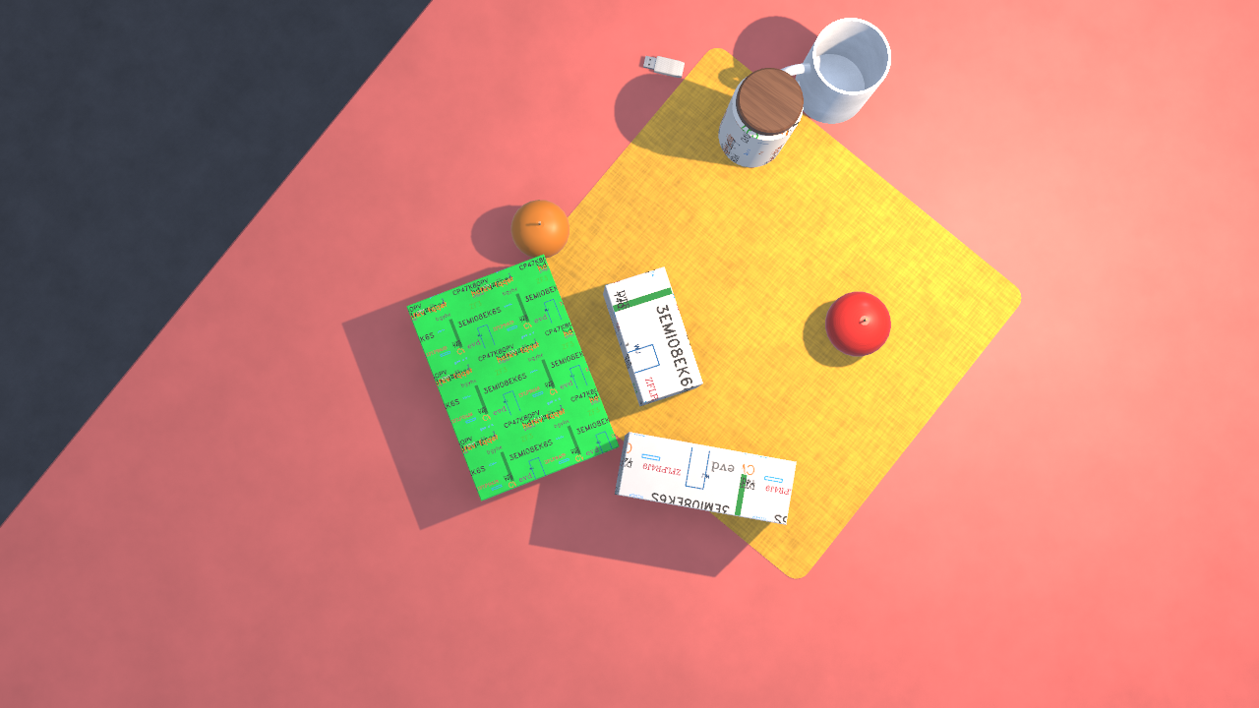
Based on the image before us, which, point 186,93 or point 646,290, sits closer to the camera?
point 646,290

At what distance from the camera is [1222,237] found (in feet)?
4.844

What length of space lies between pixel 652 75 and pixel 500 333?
0.330m

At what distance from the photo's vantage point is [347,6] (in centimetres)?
225.0

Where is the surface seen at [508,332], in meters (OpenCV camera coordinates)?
(-0.121, -0.021, 1.370)

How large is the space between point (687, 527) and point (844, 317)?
0.887 ft

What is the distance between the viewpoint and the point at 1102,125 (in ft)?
4.861

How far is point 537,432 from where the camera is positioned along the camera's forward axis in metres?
1.362

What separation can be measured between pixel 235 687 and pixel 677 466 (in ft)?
1.643

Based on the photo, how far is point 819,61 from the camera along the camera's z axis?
1.468 metres

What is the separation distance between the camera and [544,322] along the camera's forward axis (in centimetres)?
137.3

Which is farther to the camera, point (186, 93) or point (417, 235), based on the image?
point (186, 93)

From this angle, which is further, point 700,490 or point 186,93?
point 186,93

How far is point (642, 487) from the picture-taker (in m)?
1.327

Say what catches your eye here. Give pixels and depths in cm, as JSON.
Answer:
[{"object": "box", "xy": [512, 377], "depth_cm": 136.6}]

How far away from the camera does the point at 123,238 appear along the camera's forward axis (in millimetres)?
2196

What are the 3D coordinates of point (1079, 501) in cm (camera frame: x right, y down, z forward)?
(47.3, 15.6, 144.2)

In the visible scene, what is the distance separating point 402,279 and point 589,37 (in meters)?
0.326
